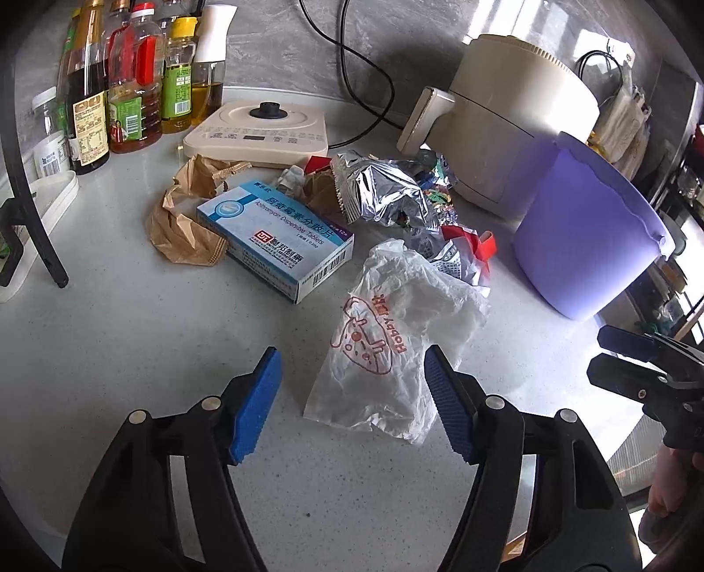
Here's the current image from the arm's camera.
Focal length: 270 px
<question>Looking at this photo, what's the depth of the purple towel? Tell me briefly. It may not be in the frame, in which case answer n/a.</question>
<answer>n/a</answer>
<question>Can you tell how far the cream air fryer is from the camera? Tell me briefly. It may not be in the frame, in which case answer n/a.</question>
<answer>The cream air fryer sits about 234 millimeters away.</answer>
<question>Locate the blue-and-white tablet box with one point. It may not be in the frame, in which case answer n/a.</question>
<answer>(277, 238)</answer>
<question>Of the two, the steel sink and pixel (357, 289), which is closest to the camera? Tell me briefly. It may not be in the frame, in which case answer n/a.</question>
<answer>n/a</answer>
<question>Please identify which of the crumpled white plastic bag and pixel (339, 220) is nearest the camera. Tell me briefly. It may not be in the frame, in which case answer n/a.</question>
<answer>The crumpled white plastic bag is nearer the lens.</answer>
